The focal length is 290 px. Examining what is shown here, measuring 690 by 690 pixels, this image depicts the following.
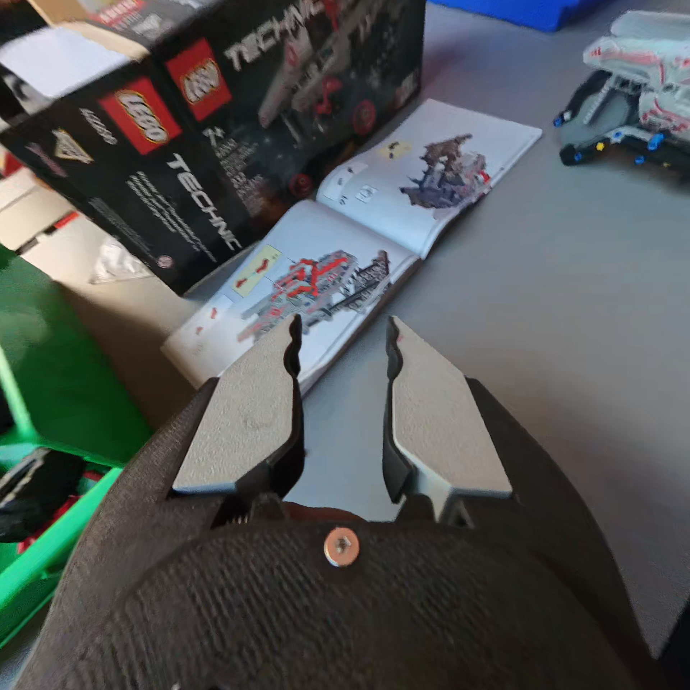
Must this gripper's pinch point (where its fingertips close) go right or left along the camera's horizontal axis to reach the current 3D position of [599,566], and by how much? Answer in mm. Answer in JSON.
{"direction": "right", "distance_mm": 45}

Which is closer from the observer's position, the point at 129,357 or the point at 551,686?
the point at 551,686

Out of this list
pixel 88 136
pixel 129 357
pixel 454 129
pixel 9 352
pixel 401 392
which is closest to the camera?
pixel 401 392

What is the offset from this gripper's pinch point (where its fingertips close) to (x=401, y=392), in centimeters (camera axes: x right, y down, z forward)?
(1.7, 2.9, -6.5)

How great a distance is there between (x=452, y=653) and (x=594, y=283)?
0.255 m

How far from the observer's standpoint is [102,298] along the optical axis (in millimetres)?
283

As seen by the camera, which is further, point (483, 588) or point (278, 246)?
point (278, 246)

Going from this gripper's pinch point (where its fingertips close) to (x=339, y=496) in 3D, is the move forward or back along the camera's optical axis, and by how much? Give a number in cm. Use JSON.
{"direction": "forward", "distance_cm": 2.9}

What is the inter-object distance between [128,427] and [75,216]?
1.038 feet

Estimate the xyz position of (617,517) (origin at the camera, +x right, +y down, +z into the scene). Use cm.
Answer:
(14.7, 9.3, 15.6)

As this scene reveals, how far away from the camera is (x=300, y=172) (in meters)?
0.270

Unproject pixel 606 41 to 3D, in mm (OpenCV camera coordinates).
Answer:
(174, -201, 192)

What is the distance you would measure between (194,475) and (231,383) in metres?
0.031

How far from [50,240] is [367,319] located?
0.384m

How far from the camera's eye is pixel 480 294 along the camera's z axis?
0.222 metres

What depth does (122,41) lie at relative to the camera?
161mm

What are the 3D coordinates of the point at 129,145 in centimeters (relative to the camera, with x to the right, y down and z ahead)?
(-13.1, -12.2, 17.6)

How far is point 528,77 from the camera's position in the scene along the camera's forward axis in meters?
0.315

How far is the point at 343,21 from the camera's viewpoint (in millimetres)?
221

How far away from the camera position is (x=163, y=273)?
0.797 ft

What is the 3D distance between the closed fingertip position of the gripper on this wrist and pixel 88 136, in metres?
0.177

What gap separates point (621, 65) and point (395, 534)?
1.042ft

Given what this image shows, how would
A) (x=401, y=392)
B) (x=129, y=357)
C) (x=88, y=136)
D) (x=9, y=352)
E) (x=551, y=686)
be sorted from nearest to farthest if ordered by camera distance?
(x=551, y=686) → (x=401, y=392) → (x=9, y=352) → (x=88, y=136) → (x=129, y=357)

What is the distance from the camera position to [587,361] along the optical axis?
19.0 cm

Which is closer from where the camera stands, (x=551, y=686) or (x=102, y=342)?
(x=551, y=686)

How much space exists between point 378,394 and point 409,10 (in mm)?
341

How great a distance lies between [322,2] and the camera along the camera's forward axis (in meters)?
0.203
